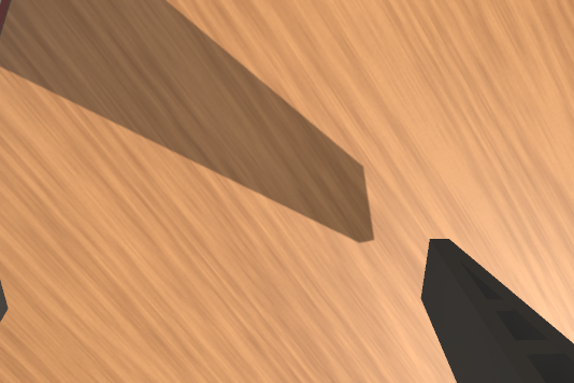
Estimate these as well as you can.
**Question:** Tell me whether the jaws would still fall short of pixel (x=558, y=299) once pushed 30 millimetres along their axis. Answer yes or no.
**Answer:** no

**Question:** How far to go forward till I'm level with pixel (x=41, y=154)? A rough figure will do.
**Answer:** 1 centimetre

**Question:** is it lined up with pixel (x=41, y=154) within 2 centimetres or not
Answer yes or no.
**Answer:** no

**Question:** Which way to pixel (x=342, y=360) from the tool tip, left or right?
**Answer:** right

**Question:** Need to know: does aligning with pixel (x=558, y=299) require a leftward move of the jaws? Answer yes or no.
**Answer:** no

